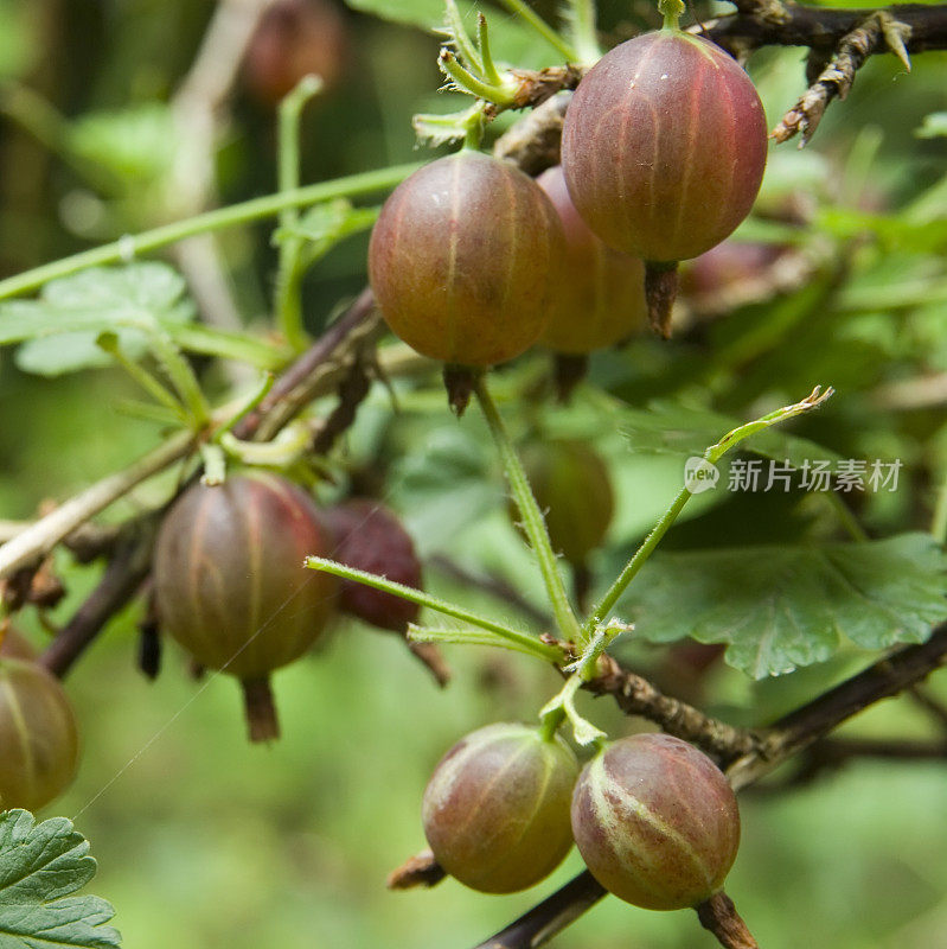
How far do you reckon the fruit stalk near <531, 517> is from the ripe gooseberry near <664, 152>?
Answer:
0.033 metres.
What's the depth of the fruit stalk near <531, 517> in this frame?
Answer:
0.142 metres.
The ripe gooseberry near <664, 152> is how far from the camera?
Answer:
0.131 metres.
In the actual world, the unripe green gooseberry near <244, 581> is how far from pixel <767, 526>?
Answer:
0.056 metres.
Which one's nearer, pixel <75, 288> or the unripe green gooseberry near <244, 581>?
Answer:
The unripe green gooseberry near <244, 581>.
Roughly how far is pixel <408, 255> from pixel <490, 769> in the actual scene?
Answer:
0.043 metres.
